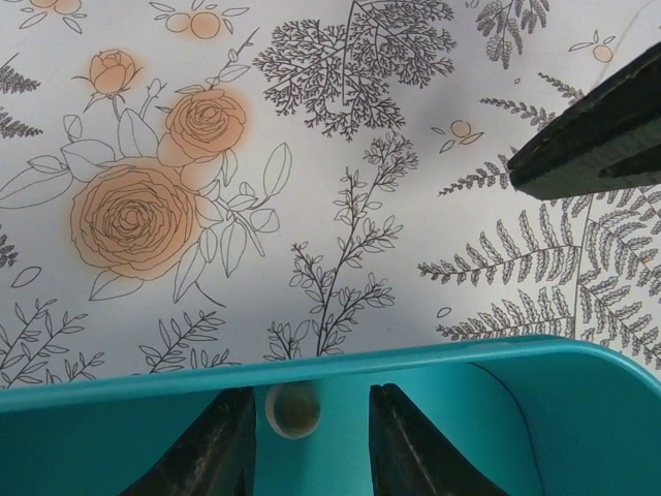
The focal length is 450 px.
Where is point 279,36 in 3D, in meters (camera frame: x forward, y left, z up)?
(0.167, 0.019, 0.080)

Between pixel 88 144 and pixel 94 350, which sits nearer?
pixel 94 350

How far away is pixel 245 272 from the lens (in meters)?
0.137

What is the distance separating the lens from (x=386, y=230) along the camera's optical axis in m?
0.147

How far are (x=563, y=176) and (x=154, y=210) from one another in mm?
113

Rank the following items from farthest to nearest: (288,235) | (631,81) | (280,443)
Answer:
(288,235) → (280,443) → (631,81)

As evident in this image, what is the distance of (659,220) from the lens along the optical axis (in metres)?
0.161

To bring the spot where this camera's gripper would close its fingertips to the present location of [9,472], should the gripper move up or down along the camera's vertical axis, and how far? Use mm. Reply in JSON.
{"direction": "down", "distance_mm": 23}

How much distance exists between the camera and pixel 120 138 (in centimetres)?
14.6

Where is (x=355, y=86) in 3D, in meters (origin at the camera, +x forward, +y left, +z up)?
(0.164, -0.009, 0.059)

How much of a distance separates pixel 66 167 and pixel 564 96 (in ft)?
0.594

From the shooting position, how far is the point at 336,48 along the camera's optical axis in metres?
0.169

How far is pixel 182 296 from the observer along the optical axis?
0.132 m

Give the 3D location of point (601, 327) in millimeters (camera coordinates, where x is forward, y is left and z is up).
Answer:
(146, -86, -25)

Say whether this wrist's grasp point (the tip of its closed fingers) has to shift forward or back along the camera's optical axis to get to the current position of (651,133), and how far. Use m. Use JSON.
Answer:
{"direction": "back", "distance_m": 0.021}

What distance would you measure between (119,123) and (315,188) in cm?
7.1

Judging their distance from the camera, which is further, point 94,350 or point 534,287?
point 534,287

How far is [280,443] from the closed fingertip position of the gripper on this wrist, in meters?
0.032

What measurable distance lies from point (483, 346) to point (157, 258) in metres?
0.099

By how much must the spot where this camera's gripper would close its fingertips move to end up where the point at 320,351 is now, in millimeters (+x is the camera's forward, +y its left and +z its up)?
(37, -1, 4)

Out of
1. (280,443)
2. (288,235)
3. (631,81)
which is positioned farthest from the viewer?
(288,235)

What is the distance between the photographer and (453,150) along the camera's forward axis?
16.0 cm

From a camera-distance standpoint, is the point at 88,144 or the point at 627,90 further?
the point at 88,144

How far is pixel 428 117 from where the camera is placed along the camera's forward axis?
0.163 meters

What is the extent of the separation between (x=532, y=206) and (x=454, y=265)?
3.7 cm

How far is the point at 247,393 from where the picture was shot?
8.6 cm
